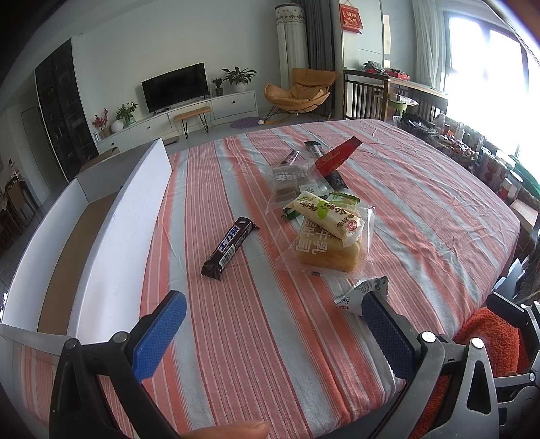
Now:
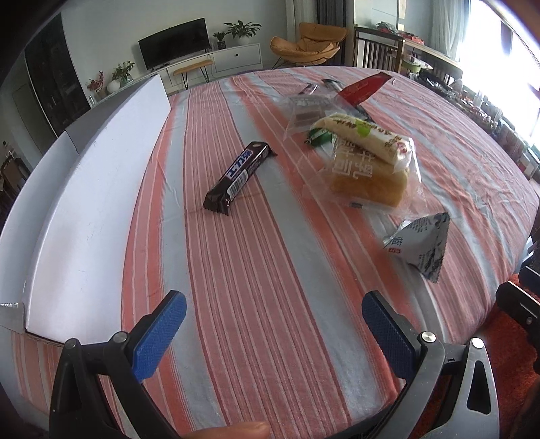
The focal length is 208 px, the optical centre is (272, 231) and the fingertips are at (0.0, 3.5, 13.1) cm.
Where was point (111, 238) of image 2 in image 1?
[130, 293]
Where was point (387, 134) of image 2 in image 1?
[342, 213]
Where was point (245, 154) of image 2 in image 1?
[233, 230]
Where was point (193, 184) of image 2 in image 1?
[193, 252]
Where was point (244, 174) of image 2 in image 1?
[232, 248]
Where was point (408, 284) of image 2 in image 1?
[358, 331]
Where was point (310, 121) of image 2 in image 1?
[287, 195]
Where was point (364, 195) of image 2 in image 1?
[324, 264]
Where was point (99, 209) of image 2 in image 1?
[122, 271]
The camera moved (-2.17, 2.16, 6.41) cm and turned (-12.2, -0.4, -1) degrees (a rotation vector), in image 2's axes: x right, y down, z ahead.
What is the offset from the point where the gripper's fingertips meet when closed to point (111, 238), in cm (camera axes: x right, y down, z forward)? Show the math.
Same point in image 1: (130, 293)
Lens distortion: large, but it mostly cancels out here
Corrected for the turn = (130, 293) rotated by (12.2, 0.4, 1) degrees = (137, 244)
Disparity in x = 137 − 111 = 26 px
Pixels from centre = 137 − 272 = -135 px
Depth = (focal length × move right − pixels from centre × move ahead) / disparity = (208 × (-2.17) − (-135) × 6.41) / 26 = (-451.36 − (-865.35)) / 26 = 413.99 / 26 = 15.9 cm
Right of the camera ≈ -15.9 cm
Down from the camera ≈ 0.6 cm
Offset = (right, down, depth) − fingertips = (-15.9, 0.6, 15.9) − (0.0, 3.5, 13.1) = (-15.9, -2.9, 2.8) cm
Is that point where the fingertips would close? no
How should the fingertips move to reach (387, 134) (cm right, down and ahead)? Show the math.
Same point in image 1: (342, 213)
Lens distortion: too large to triangulate
Estimated depth ≈ 14.9 cm
Right of the camera ≈ 10.1 cm
Down from the camera ≈ -8.6 cm
Offset = (right, down, depth) − fingertips = (10.1, -8.6, 14.9) − (0.0, 3.5, 13.1) = (10.1, -12.1, 1.8) cm
Is that point where the fingertips would close? no
